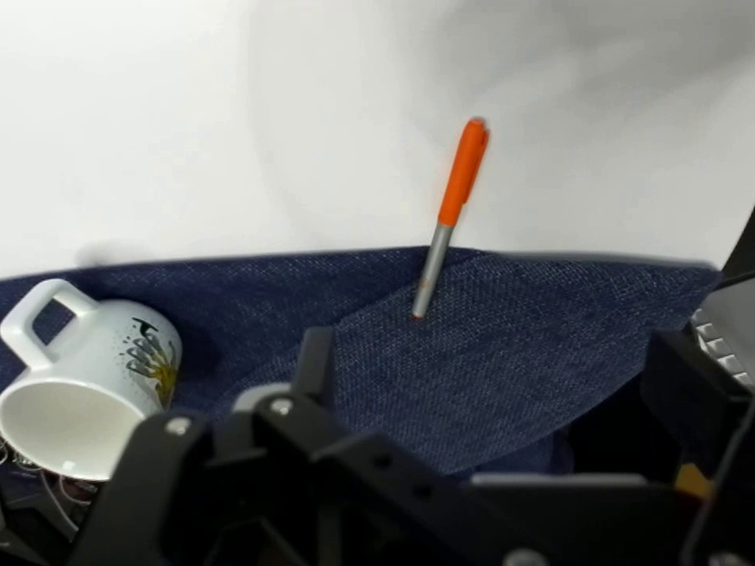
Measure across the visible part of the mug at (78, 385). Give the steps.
Actual span ≈ 11.1 cm
Endpoints: (52, 473), (103, 301)
Span in pixels = √((103 − 52)² + (473 − 301)²) = 179 px
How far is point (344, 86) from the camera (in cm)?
31.1
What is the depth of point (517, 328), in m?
0.411
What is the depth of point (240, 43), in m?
0.297
